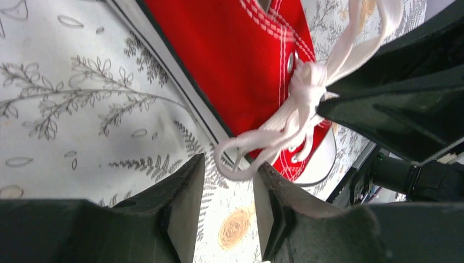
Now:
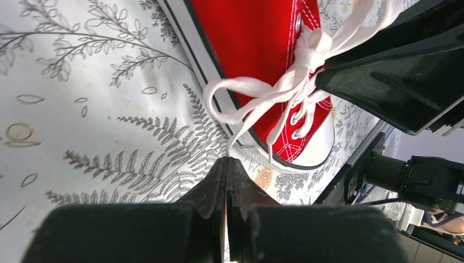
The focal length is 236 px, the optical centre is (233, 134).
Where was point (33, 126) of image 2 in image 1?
[23, 186]
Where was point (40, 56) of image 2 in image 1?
[25, 120]
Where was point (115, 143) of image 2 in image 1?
[107, 188]
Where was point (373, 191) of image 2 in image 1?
[381, 192]
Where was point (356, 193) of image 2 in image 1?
[362, 196]
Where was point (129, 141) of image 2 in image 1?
[122, 184]
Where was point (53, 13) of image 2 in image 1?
[36, 76]
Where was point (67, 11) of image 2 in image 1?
[49, 72]
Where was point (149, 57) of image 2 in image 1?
[136, 101]
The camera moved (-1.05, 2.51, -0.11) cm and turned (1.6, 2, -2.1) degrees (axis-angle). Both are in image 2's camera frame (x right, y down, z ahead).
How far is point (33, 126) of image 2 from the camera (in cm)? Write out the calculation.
In image 1: (23, 186)
Lens distortion: small
With the camera's turn undone = (23, 186) rotated by (-1.6, -2, 2.1) degrees = (4, 187)
Shift in y = 187 − 126 = 61 px
Pixels from centre = 187 − 134 = 53 px
Depth = (focal length × move down − pixels from centre × move ahead) ÷ shift = (236 × 2.51 − 53 × (-0.11)) ÷ 61 = (592.36 − (-5.83)) ÷ 61 = 598.19 ÷ 61 = 9.8 cm
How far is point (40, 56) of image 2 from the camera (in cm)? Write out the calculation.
In image 1: (25, 120)
Lens distortion: small
With the camera's turn undone = (25, 120) rotated by (-1.6, -2, 2.1) degrees = (11, 118)
Shift in y = 118 − 56 = 62 px
Pixels from centre = 118 − 134 = -16 px
Depth = (focal length × move down − pixels from centre × move ahead) ÷ shift = (236 × 2.51 − (-16) × (-0.11)) ÷ 62 = (592.36 − 1.76) ÷ 62 = 590.6 ÷ 62 = 9.5 cm
